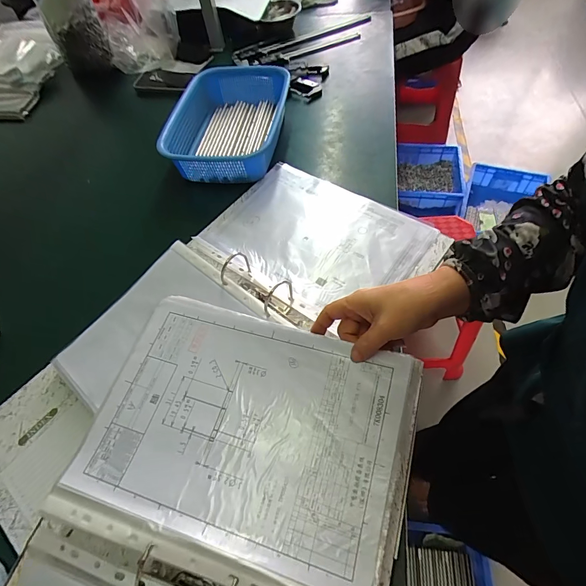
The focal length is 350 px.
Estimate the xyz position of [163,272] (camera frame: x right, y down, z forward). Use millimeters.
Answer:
(-187, -30, 499)

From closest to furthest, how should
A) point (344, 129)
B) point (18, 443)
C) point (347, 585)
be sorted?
point (347, 585), point (18, 443), point (344, 129)

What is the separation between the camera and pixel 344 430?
34.0 cm

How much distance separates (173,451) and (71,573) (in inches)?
4.94

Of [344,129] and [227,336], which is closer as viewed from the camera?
[227,336]

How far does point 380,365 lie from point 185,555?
0.243m

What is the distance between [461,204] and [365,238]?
96.9cm

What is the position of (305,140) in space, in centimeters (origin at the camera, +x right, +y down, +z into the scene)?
(2.5, -29.9, 68.1)

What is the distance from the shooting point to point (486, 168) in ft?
4.741

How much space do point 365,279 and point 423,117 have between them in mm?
1644

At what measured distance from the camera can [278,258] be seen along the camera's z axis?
0.533 m

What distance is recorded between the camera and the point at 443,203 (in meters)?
1.301

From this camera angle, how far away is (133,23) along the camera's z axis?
87.4 cm

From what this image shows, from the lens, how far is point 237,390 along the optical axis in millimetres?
372

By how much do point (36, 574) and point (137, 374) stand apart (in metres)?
0.190

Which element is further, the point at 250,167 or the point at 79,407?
the point at 250,167

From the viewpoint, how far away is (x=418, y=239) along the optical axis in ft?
1.720

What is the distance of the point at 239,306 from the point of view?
0.459m

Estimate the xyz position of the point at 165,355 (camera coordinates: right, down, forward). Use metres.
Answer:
(-0.145, 0.071, 0.396)

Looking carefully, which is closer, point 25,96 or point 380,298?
point 380,298

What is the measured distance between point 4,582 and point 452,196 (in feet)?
4.723

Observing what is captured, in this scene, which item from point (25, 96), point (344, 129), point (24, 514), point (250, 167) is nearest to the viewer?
point (24, 514)

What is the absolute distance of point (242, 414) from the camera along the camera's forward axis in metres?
0.360
